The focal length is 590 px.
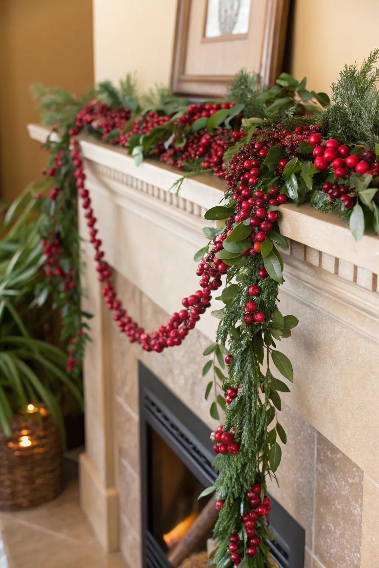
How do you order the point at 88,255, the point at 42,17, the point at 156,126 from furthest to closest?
the point at 42,17 > the point at 88,255 > the point at 156,126

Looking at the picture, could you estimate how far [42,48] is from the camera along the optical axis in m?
3.00

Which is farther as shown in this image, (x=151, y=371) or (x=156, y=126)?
(x=151, y=371)

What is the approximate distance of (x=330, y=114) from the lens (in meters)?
0.74

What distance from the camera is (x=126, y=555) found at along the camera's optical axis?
201 centimetres

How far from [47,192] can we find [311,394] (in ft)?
7.95

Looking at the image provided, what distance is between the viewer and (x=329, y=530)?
933 mm

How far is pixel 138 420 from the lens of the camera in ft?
5.85

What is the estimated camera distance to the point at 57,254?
6.23 feet

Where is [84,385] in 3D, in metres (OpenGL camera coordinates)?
(-0.39, -0.38, -2.21)

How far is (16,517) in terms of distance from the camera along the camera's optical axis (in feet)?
7.24

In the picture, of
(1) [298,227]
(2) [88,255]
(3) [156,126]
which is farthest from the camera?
(2) [88,255]

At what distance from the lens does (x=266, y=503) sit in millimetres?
850

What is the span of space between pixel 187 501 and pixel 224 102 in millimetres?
1149

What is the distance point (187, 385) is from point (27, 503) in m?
1.18

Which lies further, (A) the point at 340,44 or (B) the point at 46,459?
(B) the point at 46,459

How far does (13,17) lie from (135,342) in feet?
6.69

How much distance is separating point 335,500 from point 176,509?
3.08 feet

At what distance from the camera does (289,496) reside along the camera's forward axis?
104cm

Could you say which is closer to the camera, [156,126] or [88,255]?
[156,126]

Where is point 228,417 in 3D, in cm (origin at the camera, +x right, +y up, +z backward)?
(5, -18, -81)

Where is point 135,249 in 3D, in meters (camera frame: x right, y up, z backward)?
(-0.14, 0.09, -1.54)

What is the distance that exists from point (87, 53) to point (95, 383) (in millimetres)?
1873
